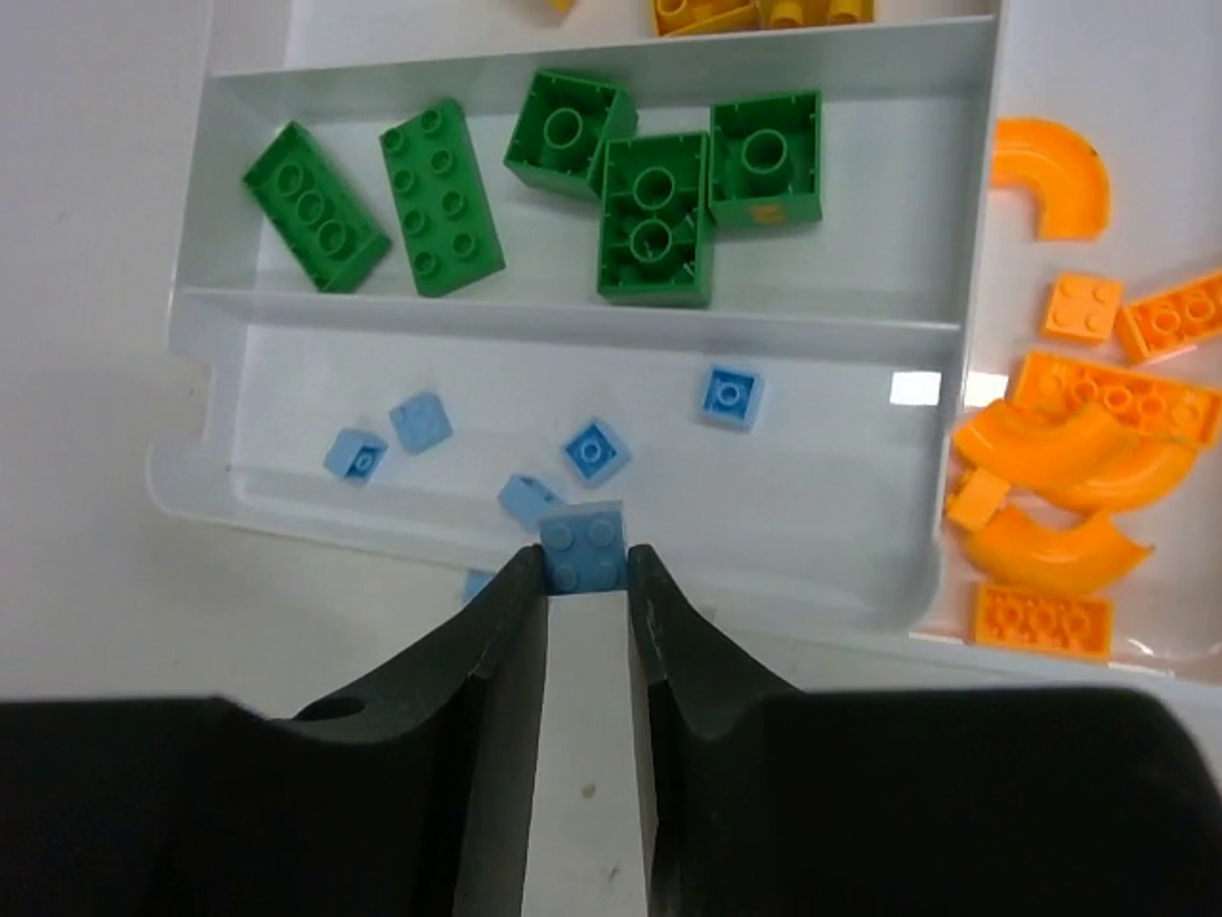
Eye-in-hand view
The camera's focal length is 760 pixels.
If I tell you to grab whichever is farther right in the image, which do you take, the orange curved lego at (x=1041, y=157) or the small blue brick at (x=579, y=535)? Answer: the orange curved lego
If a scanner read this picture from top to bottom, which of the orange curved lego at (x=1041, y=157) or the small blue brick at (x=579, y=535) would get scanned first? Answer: the orange curved lego
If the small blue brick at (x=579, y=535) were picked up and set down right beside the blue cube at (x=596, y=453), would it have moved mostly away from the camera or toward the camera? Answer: away from the camera
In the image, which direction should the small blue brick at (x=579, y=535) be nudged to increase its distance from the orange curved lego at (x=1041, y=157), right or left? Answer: left
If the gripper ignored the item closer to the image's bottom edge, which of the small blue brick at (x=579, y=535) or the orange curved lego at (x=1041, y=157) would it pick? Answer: the orange curved lego
